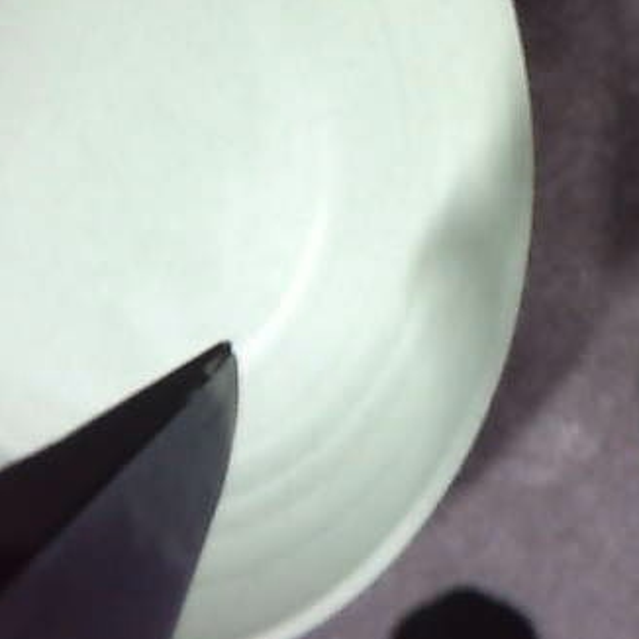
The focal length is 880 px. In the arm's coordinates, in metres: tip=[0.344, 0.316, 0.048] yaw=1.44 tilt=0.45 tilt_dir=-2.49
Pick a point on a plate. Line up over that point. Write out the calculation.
Plate: pixel (169, 69)
Going straight down, the gripper lands at: (471, 351)
Gap right in the image: about -0.067 m
Gap up in the image: about 0.048 m
Image right, in the arm's axes = (cos(yaw), sin(yaw)) = (cos(1.44), sin(1.44)) = (0.130, 0.991)
Image up, in the arm's axes = (-sin(yaw), cos(yaw)) = (-0.991, 0.130)
Move = gap right * image right + gap up * image up = -0.067 * (0.130, 0.991) + 0.048 * (-0.991, 0.130) = (-0.056, -0.060) m
Goal = tip + move = (0.344, 0.316) + (-0.056, -0.060) = (0.288, 0.256) m
Length of the move = sqrt((-0.056)^2 + (-0.060)^2) = 0.082 m
Already lined up (within 0.02 m)? 0.082 >= 0.02, so no
